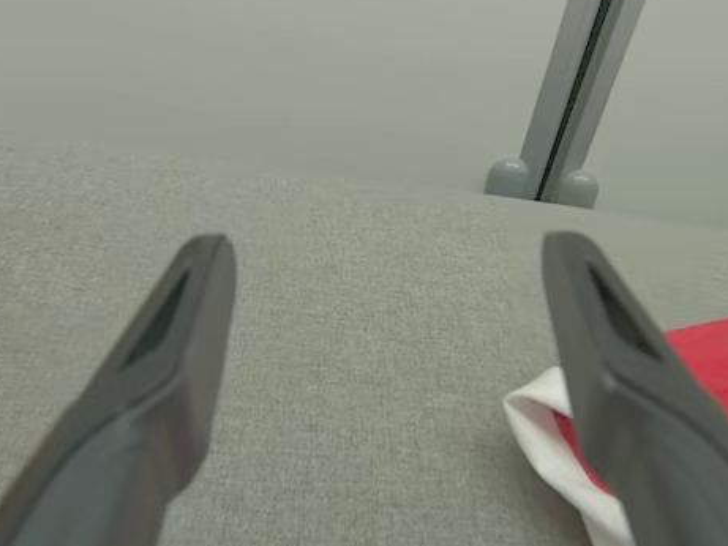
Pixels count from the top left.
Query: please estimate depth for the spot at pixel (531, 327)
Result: Measured from the camera, the spot at pixel (531, 327) is 31.7 centimetres away.
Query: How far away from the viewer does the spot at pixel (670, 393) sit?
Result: The depth of the spot at pixel (670, 393) is 7.6 centimetres.
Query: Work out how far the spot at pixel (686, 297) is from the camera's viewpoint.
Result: The spot at pixel (686, 297) sits 35.8 centimetres from the camera.
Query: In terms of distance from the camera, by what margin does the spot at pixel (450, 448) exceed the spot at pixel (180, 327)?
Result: In this image, the spot at pixel (450, 448) is behind the spot at pixel (180, 327) by roughly 16.8 centimetres.
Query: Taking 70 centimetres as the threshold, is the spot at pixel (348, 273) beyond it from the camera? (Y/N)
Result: N
